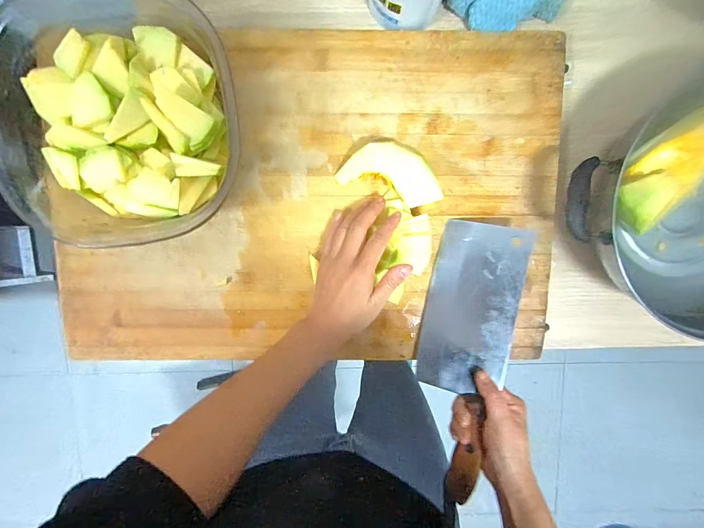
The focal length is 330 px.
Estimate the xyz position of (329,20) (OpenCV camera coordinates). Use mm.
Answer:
(-26, -284, 388)

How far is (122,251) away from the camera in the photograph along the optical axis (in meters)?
0.381

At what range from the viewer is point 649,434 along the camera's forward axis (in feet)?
5.051

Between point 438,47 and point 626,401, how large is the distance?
78.94 inches

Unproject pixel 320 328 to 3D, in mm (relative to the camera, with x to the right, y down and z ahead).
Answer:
(-31, 64, 331)

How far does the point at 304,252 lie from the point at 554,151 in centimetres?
29.9

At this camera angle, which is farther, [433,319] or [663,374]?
[663,374]

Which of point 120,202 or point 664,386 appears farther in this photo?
point 664,386

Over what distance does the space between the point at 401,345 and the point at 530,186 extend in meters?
0.234

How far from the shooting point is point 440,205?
378 millimetres

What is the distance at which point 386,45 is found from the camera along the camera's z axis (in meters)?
0.360

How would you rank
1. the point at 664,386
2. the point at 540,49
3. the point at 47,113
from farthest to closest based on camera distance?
the point at 664,386, the point at 540,49, the point at 47,113

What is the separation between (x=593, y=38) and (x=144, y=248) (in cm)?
56.1

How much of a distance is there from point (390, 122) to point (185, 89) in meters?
0.206

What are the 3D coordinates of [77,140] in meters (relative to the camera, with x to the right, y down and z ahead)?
(-0.260, -0.117, 0.316)

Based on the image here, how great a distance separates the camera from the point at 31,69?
30.3 cm

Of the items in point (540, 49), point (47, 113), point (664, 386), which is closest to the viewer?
point (47, 113)

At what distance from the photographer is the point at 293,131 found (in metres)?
0.370

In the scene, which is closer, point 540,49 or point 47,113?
point 47,113

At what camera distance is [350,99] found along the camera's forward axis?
368 mm

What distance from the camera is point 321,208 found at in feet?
1.243

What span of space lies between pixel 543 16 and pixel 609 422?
6.609 ft

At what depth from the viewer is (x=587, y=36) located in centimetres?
37.4
